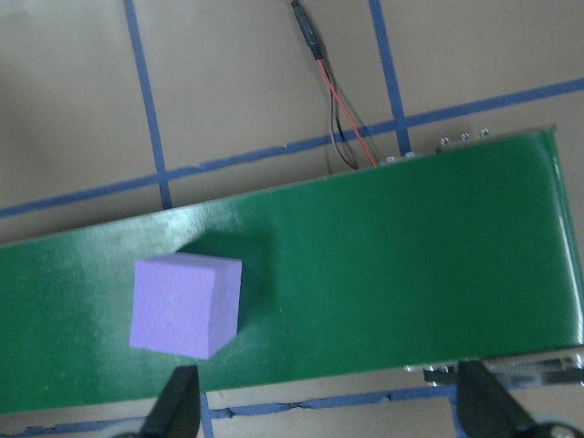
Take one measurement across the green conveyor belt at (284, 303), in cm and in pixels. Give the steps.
Real span ~ 14.7 cm
Opposite edges: (270, 190), (295, 379)
Apparent span = sqrt((295 - 270)**2 + (379 - 190)**2) = 191 px
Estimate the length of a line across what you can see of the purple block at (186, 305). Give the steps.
Real span ~ 7.6 cm
Opposite edges: (134, 301), (237, 309)
Apparent span = sqrt((237 - 134)**2 + (309 - 301)**2) = 103 px
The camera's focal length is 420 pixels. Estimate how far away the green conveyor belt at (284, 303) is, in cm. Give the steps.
Depth = focal length * real span / apparent span = 420 * 14.7 / 191 = 32.3 cm
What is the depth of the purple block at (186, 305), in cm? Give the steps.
Depth = focal length * real span / apparent span = 420 * 7.6 / 103 = 31.0 cm
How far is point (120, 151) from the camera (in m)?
0.433
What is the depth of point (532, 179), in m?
0.295
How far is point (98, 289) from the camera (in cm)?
35.7
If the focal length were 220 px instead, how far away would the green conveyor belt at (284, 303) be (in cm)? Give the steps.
Depth = focal length * real span / apparent span = 220 * 14.7 / 191 = 16.9 cm
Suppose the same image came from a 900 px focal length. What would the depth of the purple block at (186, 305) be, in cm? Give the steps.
Depth = focal length * real span / apparent span = 900 * 7.6 / 103 = 66.4 cm
